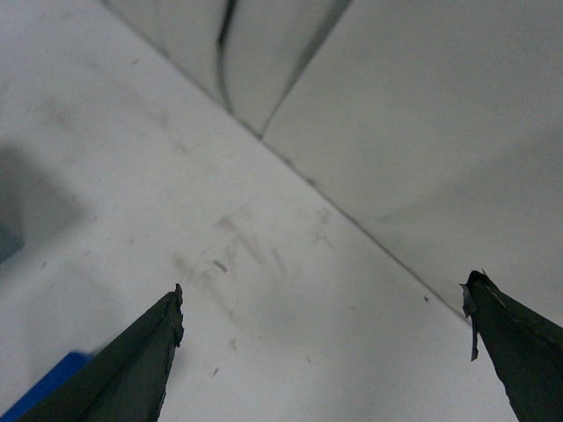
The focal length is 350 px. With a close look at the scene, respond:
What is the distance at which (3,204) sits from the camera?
0.270 m

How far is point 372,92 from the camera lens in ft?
0.774

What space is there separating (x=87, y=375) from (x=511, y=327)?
94 mm

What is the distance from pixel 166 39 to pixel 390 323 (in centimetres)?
36.3

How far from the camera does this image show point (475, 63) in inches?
7.33

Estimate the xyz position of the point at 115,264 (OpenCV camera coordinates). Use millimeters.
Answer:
(-136, 40, 285)

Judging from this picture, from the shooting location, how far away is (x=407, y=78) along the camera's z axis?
8.42 inches

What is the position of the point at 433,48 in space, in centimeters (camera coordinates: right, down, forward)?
(8.4, -9.2, 19.2)

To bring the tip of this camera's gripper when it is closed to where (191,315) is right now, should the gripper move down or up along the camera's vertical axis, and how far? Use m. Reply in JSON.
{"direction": "down", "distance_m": 0.061}

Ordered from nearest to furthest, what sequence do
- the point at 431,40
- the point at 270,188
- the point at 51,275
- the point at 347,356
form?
the point at 431,40 → the point at 51,275 → the point at 347,356 → the point at 270,188

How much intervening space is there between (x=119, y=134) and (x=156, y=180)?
0.058 m

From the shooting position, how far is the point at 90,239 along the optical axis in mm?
284

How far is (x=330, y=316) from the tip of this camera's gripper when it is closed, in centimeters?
25.3

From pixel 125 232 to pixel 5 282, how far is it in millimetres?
88

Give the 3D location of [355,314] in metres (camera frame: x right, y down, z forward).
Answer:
(0.074, 0.099, 0.350)

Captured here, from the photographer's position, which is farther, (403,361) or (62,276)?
(403,361)

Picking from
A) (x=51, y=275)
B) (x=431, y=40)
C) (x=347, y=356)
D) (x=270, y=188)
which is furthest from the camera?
(x=270, y=188)

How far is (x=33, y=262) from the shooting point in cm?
26.4

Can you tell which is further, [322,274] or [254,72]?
[322,274]

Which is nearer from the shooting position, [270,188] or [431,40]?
[431,40]

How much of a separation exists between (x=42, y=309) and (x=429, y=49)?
0.310 m

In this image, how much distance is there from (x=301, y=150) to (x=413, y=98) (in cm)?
13.8

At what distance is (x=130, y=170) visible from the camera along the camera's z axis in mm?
320

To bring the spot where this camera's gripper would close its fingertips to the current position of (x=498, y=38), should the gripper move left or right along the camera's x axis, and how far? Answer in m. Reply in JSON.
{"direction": "right", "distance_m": 0.099}

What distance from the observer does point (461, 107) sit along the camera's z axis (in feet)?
0.684

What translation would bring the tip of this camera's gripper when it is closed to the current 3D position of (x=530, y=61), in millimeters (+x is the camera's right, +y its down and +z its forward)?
(115, -99, 71)

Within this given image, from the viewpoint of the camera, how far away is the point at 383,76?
8.75 inches
